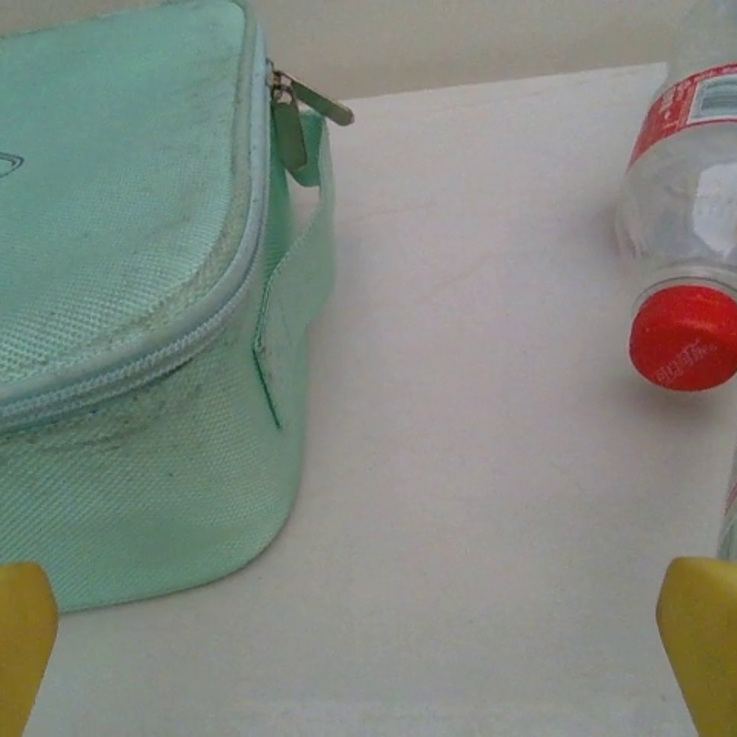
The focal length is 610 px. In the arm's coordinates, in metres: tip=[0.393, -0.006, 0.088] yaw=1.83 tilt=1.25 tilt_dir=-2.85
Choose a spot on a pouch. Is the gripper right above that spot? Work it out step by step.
Pouch: pixel (51, 277)
Going straight down, the gripper lands at: (391, 729)
Gap right in the image: about -0.069 m
Gap up in the image: about 0.073 m
Image right, in the arm's axes = (cos(yaw), sin(yaw)) = (cos(1.83), sin(1.83)) = (-0.256, 0.967)
Image up, in the arm's axes = (-sin(yaw), cos(yaw)) = (-0.967, -0.256)
Move = gap right * image right + gap up * image up = -0.069 * (-0.256, 0.967) + 0.073 * (-0.967, -0.256) = (-0.053, -0.085) m
New position = tip + move = (0.393, -0.006) + (-0.053, -0.085) = (0.340, -0.091) m
Distance to move = sqrt((-0.053)^2 + (-0.085)^2) = 0.100 m
Lined up (within 0.02 m)? 0.100 >= 0.02, so no
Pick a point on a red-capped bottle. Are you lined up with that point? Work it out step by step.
Red-capped bottle: pixel (711, 169)
Going straight down, the gripper lands at: (391, 729)
Gap right in the image: about 0.116 m
Gap up in the image: about 0.139 m
Image right, in the arm's axes = (cos(yaw), sin(yaw)) = (cos(1.83), sin(1.83)) = (-0.256, 0.967)
Image up, in the arm's axes = (-sin(yaw), cos(yaw)) = (-0.967, -0.256)
Move = gap right * image right + gap up * image up = 0.116 * (-0.256, 0.967) + 0.139 * (-0.967, -0.256) = (-0.164, 0.077) m
New position = tip + move = (0.393, -0.006) + (-0.164, 0.077) = (0.229, 0.071) m
Distance to move = sqrt((-0.164)^2 + 0.077^2) = 0.181 m
Lined up (within 0.02 m)? 0.181 >= 0.02, so no
